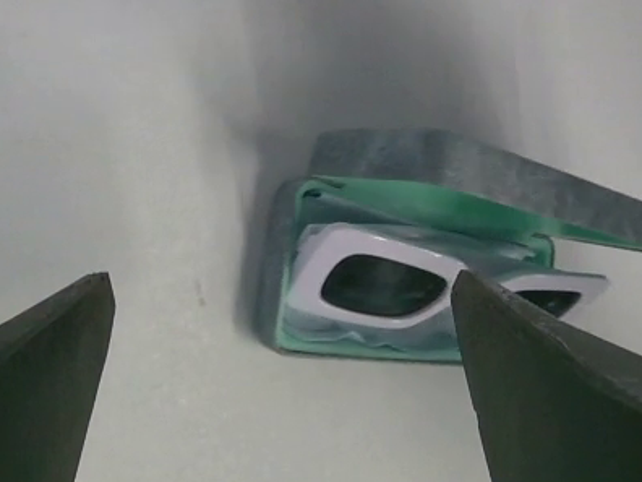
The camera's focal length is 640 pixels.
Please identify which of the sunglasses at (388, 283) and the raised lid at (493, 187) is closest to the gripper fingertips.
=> The raised lid.
